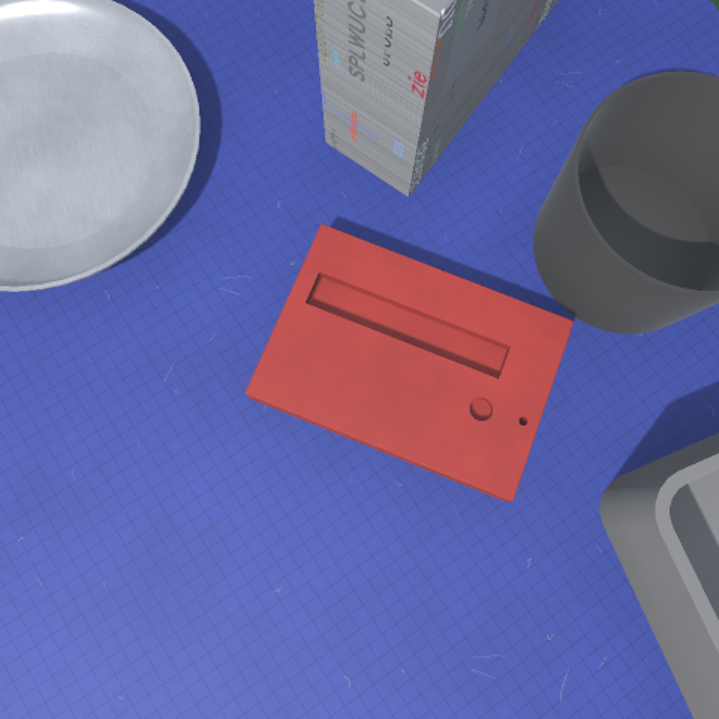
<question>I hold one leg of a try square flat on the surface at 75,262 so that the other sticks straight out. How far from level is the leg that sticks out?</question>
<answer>66 deg</answer>
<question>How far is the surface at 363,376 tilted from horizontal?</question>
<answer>0 deg</answer>
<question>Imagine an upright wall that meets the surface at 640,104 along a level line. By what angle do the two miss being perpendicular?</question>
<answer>88 deg</answer>
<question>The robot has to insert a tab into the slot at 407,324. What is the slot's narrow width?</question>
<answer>2 centimetres</answer>
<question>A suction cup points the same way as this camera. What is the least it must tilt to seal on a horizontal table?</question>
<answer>12 deg</answer>
